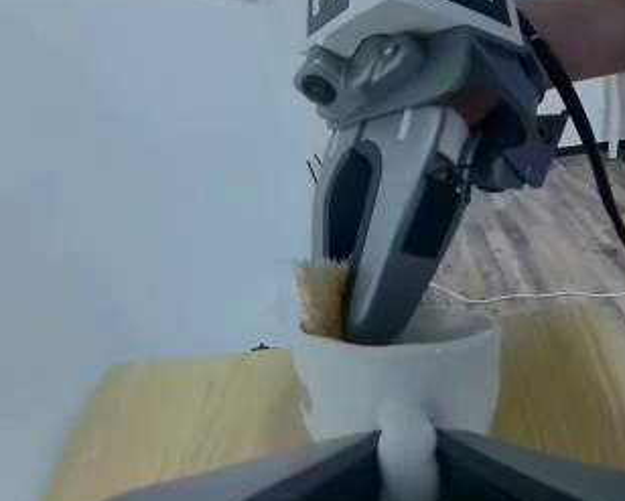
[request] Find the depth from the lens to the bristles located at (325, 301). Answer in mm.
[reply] around 128 mm
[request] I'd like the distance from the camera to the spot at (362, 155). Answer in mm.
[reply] around 145 mm
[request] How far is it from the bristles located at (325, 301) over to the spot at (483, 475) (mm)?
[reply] around 87 mm
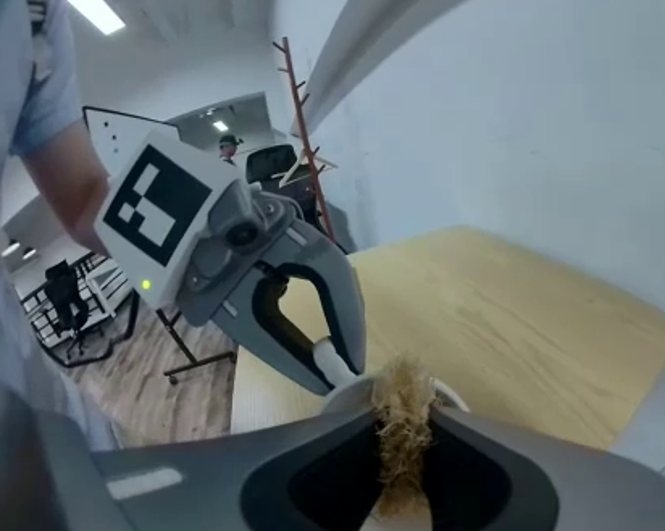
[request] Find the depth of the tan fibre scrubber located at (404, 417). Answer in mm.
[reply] around 80 mm
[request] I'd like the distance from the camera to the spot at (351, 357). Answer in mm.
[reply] around 155 mm
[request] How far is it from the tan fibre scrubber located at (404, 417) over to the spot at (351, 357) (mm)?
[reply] around 76 mm
